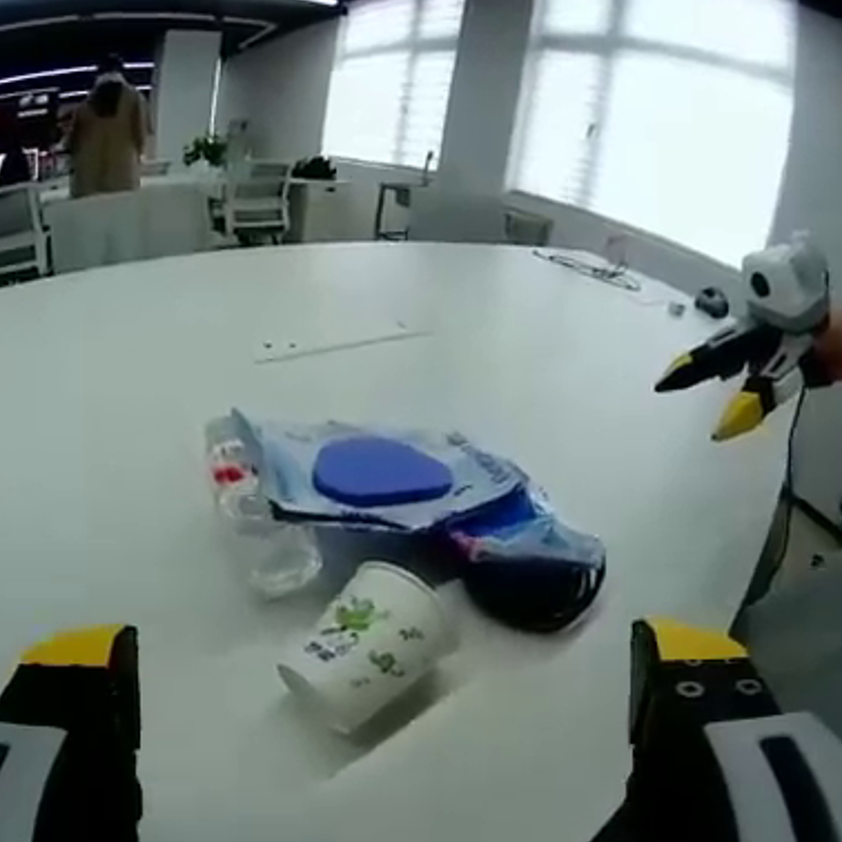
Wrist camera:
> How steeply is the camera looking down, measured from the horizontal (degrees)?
31
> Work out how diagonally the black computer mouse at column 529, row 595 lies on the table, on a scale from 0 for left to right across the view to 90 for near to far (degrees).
4
